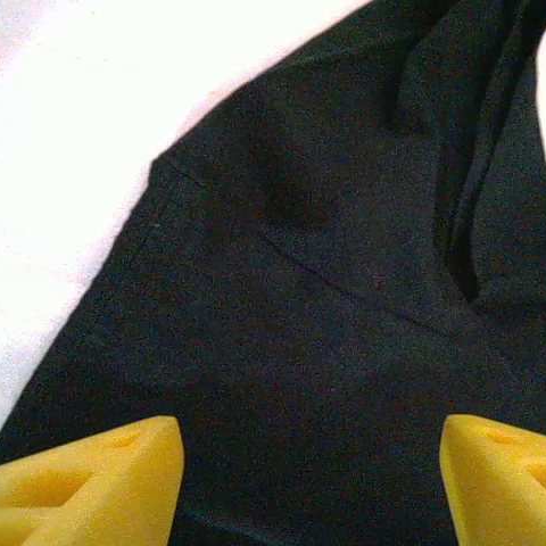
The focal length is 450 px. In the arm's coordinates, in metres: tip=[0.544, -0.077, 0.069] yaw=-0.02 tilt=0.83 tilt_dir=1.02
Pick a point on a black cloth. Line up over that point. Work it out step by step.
Black cloth: pixel (357, 261)
Spot straight below the gripper: (241, 423)
Gap right in the picture ≈ 0.039 m
Gap up in the picture ≈ 0.053 m
Picture right, in the arm's axes = (cos(yaw), sin(yaw)) = (cos(-0.02), sin(-0.02)) = (1.000, -0.020)
Picture up, in the arm's axes = (-sin(yaw), cos(yaw)) = (0.020, 1.000)
Move = gap right × picture right + gap up × picture up = 0.039 × (1.000, -0.020) + 0.053 × (0.020, 1.000) = (0.040, 0.052) m
Target = tip + move = (0.544, -0.077) + (0.040, 0.052) = (0.584, -0.025) m
Distance to move = √(0.040² + 0.052²) = 0.066 m
Lined up to begin with (within 0.02 m)? 0.066 ≥ 0.02, so no
